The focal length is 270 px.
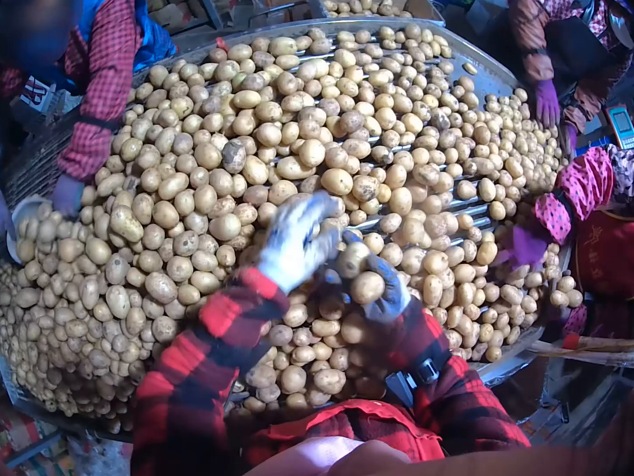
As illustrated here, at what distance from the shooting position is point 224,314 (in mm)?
317

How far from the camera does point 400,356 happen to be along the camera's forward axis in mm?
378

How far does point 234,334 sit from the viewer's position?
12.42 inches

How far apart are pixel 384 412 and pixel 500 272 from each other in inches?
18.78

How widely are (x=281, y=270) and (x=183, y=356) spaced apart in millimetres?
180

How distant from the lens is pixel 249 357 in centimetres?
36.4

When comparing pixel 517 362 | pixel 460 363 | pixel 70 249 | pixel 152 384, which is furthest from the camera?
pixel 517 362

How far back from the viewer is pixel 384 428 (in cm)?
22.4

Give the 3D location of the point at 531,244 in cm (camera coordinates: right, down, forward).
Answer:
(45.2, 1.0, 42.6)

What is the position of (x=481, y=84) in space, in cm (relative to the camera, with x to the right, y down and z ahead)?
(53.4, -48.3, 62.4)

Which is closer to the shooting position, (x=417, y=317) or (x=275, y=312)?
(x=275, y=312)

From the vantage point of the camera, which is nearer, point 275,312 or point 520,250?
point 275,312

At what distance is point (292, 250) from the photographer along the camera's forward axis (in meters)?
0.357

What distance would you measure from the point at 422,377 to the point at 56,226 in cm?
76.7

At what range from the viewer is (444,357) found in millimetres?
356

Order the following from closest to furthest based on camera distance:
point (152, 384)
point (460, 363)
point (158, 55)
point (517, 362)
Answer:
point (152, 384), point (460, 363), point (517, 362), point (158, 55)

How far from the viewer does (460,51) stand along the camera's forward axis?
61.0 centimetres

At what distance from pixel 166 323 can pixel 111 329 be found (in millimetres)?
157

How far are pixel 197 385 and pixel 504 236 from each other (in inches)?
26.35

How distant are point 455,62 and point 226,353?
94.0 cm

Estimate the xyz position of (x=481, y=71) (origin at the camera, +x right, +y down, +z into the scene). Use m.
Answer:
(0.548, -0.538, 0.622)

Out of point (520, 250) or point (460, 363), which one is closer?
point (460, 363)

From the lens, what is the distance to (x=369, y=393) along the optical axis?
443 millimetres
